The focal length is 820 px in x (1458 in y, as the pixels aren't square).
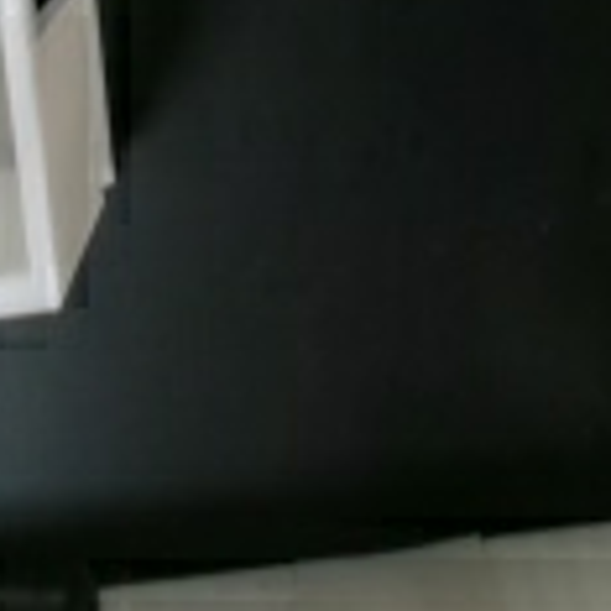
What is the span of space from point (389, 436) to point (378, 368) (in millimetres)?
12

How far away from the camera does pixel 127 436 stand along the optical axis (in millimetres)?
224

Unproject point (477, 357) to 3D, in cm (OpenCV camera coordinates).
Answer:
(4.6, 0.8, 21.7)

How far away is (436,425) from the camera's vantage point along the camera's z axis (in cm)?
22.2

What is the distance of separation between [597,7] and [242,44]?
86 mm

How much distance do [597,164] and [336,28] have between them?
6.9cm

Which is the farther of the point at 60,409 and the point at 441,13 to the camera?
the point at 60,409

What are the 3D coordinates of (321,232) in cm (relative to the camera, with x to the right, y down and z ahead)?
(0.4, -1.0, 20.9)

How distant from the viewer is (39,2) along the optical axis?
16.3cm

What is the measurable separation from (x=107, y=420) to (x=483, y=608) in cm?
10.2

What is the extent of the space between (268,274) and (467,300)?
0.169ft

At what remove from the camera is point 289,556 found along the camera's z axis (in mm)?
232

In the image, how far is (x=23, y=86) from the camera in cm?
15.8

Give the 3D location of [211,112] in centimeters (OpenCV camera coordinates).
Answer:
(-2.3, -2.7, 20.3)

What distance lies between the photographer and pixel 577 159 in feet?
0.665

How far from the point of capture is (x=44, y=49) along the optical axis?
6.48 inches

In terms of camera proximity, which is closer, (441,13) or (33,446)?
(441,13)

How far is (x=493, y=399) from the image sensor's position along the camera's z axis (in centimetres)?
21.9

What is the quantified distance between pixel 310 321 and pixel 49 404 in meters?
0.068

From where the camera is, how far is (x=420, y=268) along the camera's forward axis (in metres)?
0.211
